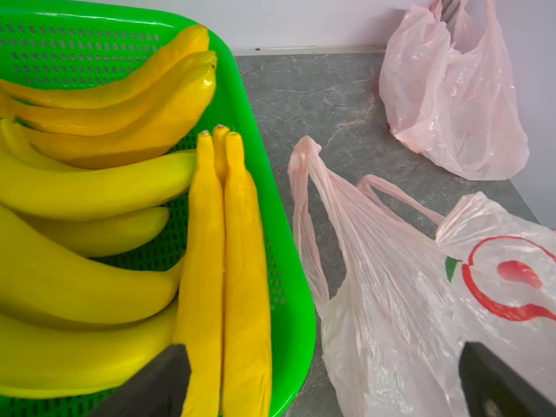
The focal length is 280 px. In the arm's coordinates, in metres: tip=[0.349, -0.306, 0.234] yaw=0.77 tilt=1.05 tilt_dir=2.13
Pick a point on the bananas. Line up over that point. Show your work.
Bananas: pixel (46, 259)
Going straight down, the gripper lands at: (265, 371)
Offset right in the image ≈ -0.142 m
Offset up in the image ≈ 0.057 m
Image right, in the arm's axes = (cos(yaw), sin(yaw)) = (cos(0.77), sin(0.77)) = (0.718, 0.696)
Image up, in the arm's axes = (-sin(yaw), cos(yaw)) = (-0.696, 0.718)
Move = offset right × image right + offset up × image up = -0.142 × (0.718, 0.696) + 0.057 × (-0.696, 0.718) = (-0.142, -0.058) m
Target = tip + move = (0.349, -0.306) + (-0.142, -0.058) = (0.207, -0.364) m
Length of the move = √((-0.142)² + (-0.058)²) = 0.153 m
Lined up already (within 0.02 m)? 0.153 ≥ 0.02, so no
